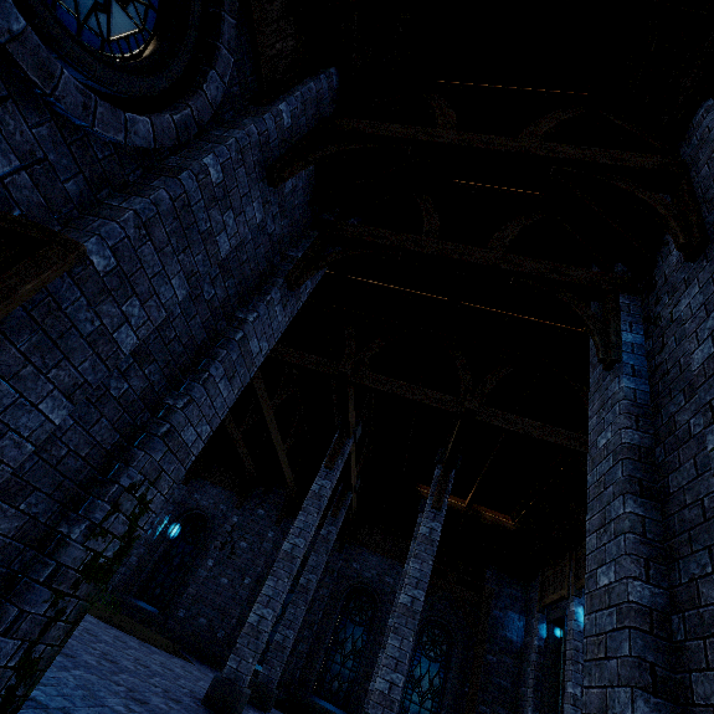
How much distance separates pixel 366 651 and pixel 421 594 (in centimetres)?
776

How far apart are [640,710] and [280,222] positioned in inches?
242

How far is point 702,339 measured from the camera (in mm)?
3245

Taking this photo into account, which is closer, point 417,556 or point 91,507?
point 91,507

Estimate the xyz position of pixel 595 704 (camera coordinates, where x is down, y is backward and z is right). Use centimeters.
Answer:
(276, -321, 189)

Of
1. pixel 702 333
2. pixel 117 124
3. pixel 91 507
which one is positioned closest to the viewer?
pixel 117 124

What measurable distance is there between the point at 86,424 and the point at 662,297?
6349 millimetres

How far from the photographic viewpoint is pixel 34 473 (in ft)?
10.4

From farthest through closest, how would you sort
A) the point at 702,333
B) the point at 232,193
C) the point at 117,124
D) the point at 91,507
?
the point at 232,193 > the point at 91,507 > the point at 702,333 > the point at 117,124

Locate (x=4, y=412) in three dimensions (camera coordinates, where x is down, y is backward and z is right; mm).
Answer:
(368, -2545, -2332)

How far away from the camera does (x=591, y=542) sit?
410 cm

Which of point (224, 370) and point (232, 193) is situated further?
point (224, 370)

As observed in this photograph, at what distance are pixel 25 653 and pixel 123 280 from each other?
322cm

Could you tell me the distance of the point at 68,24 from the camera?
2841 millimetres

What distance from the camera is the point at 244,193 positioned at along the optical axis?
14.2 ft

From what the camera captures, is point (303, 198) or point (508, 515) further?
point (508, 515)

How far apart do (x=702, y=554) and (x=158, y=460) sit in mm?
4811

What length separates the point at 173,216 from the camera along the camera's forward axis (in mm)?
3470

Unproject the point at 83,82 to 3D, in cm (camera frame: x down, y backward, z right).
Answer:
(-211, -300, -211)

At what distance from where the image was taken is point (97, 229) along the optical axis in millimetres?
2935

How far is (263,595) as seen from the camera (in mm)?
9097

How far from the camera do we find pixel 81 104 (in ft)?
9.02

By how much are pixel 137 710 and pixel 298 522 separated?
16.6ft
